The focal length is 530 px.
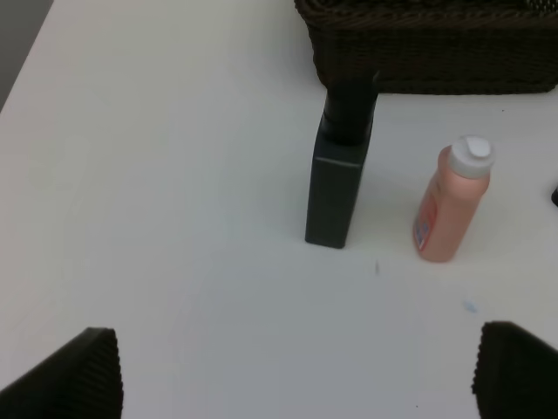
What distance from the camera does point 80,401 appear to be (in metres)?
0.091

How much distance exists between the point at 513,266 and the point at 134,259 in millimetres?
305

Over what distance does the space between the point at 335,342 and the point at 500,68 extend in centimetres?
30.8

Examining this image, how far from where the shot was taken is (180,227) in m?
0.447

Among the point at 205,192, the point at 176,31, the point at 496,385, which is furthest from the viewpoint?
the point at 176,31

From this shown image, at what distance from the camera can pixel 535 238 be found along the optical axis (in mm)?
446

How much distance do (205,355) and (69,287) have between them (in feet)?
0.399

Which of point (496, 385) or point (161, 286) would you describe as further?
point (161, 286)

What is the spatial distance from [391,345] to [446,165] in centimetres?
13.6

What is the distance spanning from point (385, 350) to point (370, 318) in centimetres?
2.6

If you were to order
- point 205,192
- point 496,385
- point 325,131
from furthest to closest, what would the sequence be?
point 205,192, point 325,131, point 496,385

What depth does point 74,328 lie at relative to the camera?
0.395 meters

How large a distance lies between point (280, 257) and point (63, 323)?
171 mm

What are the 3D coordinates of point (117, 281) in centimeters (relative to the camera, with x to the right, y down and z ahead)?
(-12.6, 5.8, 41.7)

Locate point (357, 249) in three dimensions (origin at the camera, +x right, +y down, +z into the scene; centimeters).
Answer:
(6.5, 3.5, 43.8)

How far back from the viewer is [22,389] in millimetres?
83

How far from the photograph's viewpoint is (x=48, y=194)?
0.464m

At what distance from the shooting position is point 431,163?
49.2cm

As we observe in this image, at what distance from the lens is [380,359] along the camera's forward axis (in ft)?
1.263

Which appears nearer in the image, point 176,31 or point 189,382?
point 189,382

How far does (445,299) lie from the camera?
1.354 ft

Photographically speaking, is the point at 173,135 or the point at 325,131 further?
the point at 173,135

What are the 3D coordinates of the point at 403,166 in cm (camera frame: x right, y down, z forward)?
(11.5, -3.8, 49.0)
